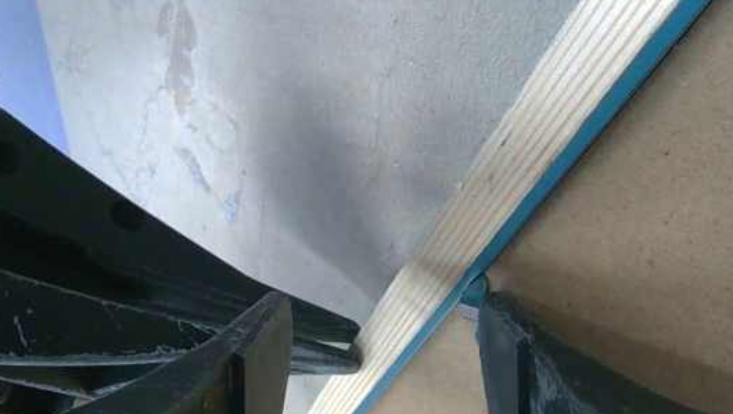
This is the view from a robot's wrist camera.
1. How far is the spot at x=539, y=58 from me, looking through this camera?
roughly 0.135 metres
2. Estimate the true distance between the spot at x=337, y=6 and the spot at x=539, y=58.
roughly 0.077 metres
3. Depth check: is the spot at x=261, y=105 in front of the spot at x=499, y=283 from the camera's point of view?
no
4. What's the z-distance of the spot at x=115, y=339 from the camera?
roughly 0.151 metres
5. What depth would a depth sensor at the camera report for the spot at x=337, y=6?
roughly 0.189 metres
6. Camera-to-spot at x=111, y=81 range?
roughly 0.399 metres
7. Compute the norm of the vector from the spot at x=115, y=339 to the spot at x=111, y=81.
roughly 0.290 metres
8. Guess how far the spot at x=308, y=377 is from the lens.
roughly 0.271 metres
